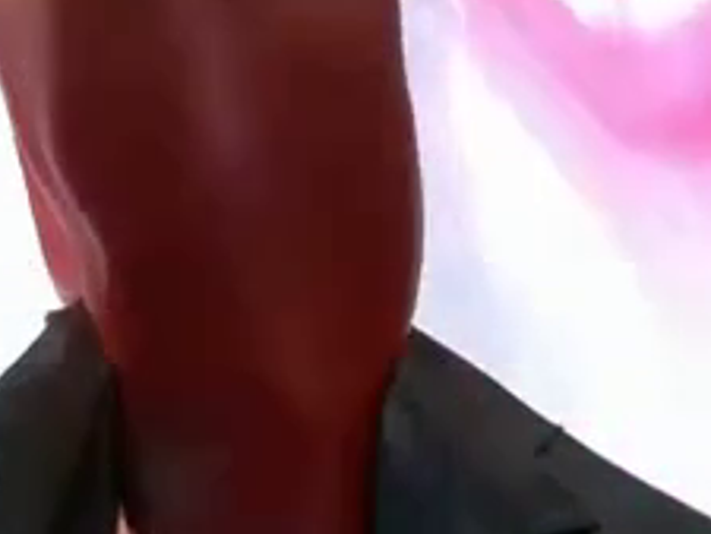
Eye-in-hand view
How far would I have to move to get from the spot at pixel (x=526, y=131) to the spot at pixel (x=633, y=267) in a straight line? [millimetres] Digits only.
Answer: 69
depth from camera for the spot at pixel (x=469, y=301)
[millimetres] Digits only.
Answer: 344
Is the spot at pixel (x=437, y=33) in excess of 310 mm from the lens? (Y/N)
Answer: Y
Of the two, the spot at pixel (x=440, y=516) and the spot at pixel (x=633, y=267), which is closest to the camera?
Answer: spot at pixel (x=440, y=516)
What's the camera's distance to the spot at pixel (x=526, y=131)? [millimetres] Digits only.
Answer: 380
depth from camera for the spot at pixel (x=554, y=112)
[millimetres] Digits only.
Answer: 382
is the spot at pixel (x=481, y=172) closer than 260 mm to the camera
(Y/N)
Answer: N
